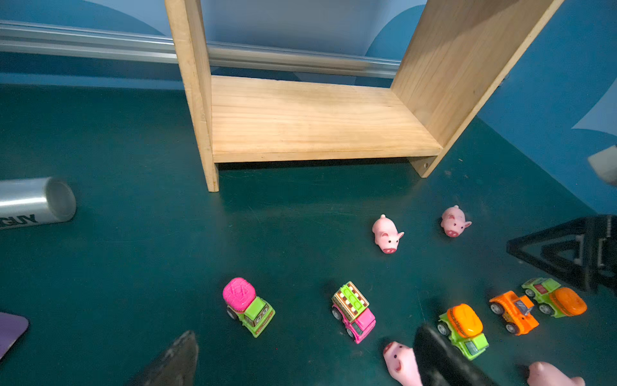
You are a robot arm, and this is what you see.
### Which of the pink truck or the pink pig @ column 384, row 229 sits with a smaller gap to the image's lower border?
the pink truck

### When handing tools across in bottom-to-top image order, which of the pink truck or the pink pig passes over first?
the pink truck

